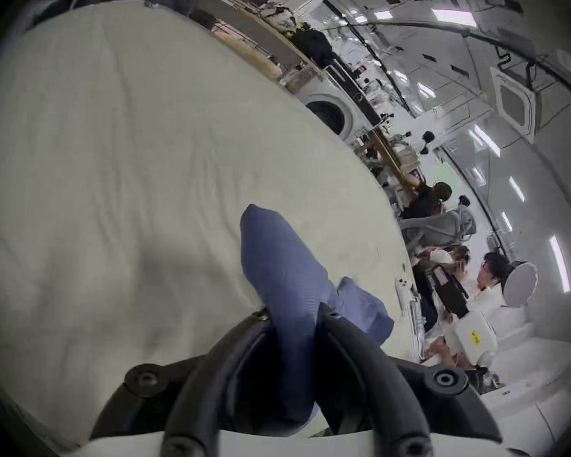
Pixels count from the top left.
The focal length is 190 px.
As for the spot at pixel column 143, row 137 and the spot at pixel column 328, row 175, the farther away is the spot at pixel column 328, row 175.
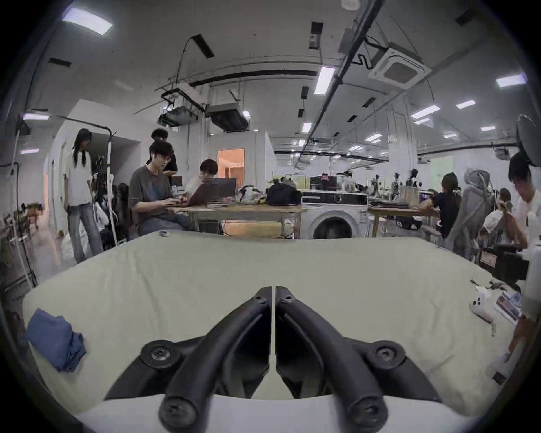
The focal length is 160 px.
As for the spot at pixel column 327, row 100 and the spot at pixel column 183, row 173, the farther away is the spot at pixel column 183, row 173.
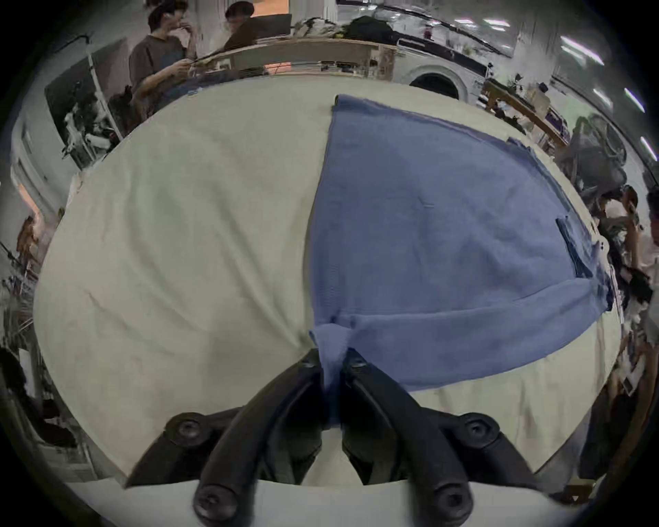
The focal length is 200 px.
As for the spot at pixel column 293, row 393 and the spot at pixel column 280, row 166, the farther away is the spot at pixel column 280, row 166.
